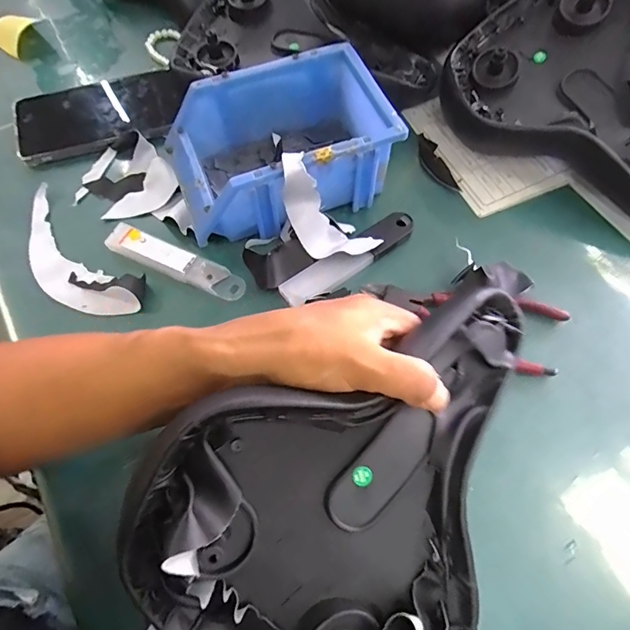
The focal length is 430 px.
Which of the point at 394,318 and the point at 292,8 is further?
the point at 292,8

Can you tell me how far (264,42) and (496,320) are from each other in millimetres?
374

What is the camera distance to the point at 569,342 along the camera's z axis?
33.3 centimetres

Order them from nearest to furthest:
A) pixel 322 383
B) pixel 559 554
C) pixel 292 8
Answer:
pixel 322 383 < pixel 559 554 < pixel 292 8

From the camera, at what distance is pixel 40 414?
239 millimetres

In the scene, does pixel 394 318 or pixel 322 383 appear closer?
pixel 322 383

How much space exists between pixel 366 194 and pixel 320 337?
20.3cm

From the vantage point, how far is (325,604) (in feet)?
0.730

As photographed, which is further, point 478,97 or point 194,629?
point 478,97

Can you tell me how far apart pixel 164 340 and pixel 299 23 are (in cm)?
40.0

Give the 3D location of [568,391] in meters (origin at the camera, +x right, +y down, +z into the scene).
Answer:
(0.187, 0.057, 0.318)

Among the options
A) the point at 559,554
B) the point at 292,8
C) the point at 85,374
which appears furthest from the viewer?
the point at 292,8

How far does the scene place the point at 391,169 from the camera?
407 mm

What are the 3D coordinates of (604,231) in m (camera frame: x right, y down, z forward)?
(0.255, -0.074, 0.380)

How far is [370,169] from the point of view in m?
0.346

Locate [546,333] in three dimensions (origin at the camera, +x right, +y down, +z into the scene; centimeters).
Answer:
(18.1, 1.5, 33.6)

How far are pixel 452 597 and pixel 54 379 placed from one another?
23.9 centimetres

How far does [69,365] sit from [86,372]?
0.011 m

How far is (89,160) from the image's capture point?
1.384 feet

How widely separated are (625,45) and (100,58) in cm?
53.6

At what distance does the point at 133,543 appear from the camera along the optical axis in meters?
0.194

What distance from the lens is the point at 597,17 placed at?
378 mm

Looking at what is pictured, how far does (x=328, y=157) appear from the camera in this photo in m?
0.320
